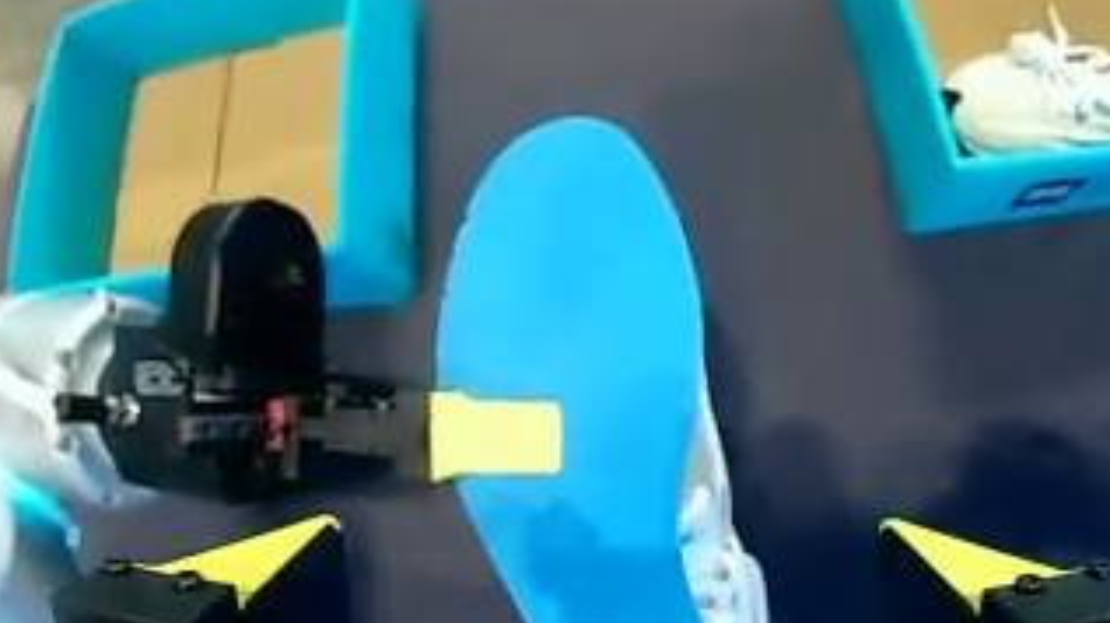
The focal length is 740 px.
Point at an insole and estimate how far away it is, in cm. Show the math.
Location: (572, 421)
Edges: (461, 476), (688, 460)
Size in the image = sqrt((688 - 461)**2 + (476 - 460)**2) = 228 px
Actual size ~ 7.0 cm
Distance = focal length * actual size / size in the image = 740 * 7.0 / 228 = 22.7 cm
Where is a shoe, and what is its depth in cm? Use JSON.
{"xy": [730, 607], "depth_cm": 43.5}
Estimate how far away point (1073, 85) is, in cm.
49.1
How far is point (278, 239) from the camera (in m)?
0.26
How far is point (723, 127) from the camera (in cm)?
61.4
